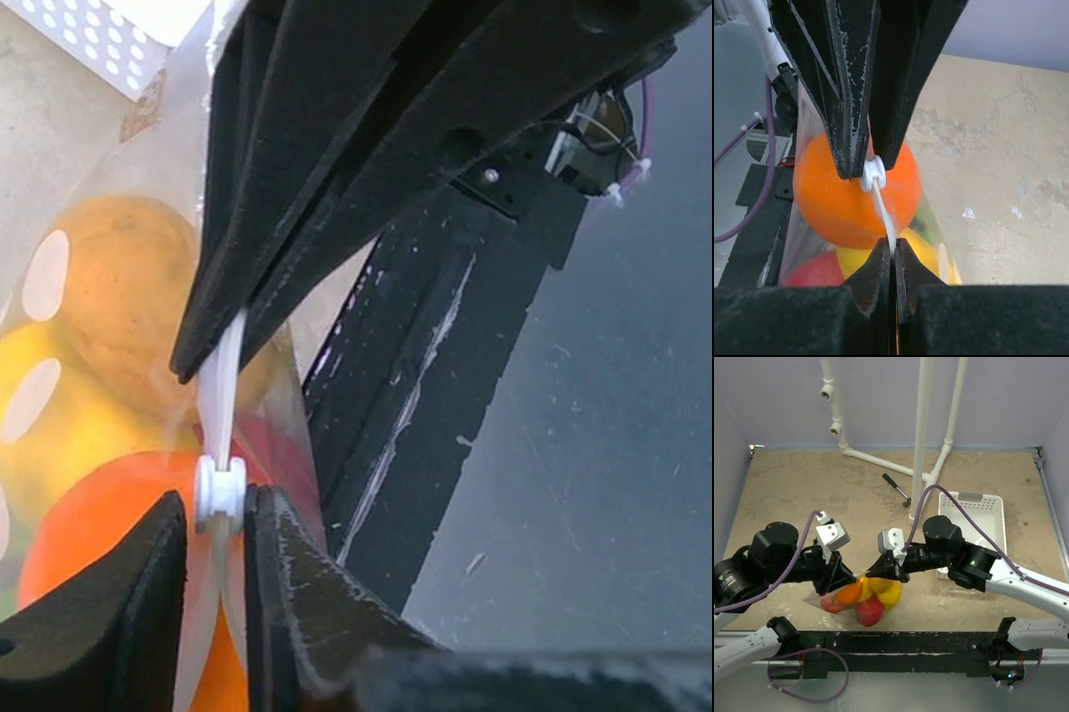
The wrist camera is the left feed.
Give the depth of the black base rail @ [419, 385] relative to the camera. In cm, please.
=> roughly 47.0 cm
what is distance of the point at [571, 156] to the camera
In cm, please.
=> roughly 55.4 cm
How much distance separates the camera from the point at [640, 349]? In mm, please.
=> roughly 544 mm
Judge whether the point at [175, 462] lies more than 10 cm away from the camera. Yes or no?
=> yes
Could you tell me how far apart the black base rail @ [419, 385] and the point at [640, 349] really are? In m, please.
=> roughly 0.177 m
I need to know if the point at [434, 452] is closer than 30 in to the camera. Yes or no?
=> yes
